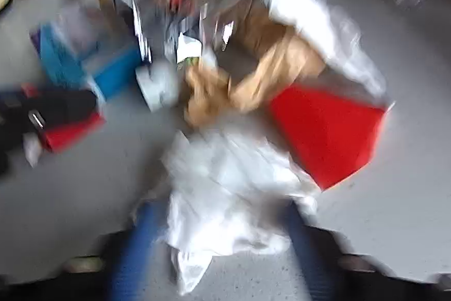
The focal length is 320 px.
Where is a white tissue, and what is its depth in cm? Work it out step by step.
Pixel: (232, 184)
Opposite edges: (168, 217), (313, 181)
Size in pixels = sqrt((313 - 168)^2 + (217 - 181)^2) = 149 px
Physical size: about 6.5 cm
Distance = focal length * physical size / size in pixels = 320 * 6.5 / 149 = 14.0 cm
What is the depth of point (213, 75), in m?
0.144
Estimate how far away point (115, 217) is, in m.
0.143
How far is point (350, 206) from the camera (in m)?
0.129
